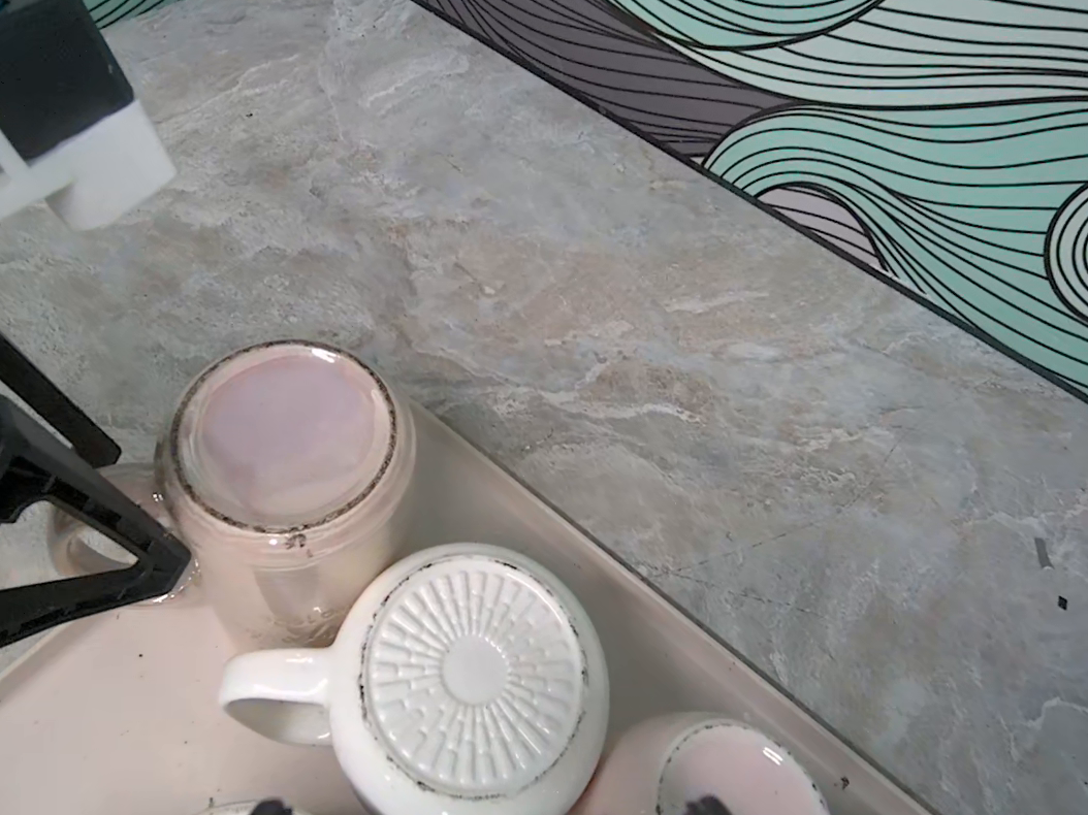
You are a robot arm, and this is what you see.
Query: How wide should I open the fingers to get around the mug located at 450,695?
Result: 89 millimeters
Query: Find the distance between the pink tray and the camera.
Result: 277 millimeters
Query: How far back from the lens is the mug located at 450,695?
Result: 219 millimeters
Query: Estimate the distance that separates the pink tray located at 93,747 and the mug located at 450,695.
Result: 161 millimeters
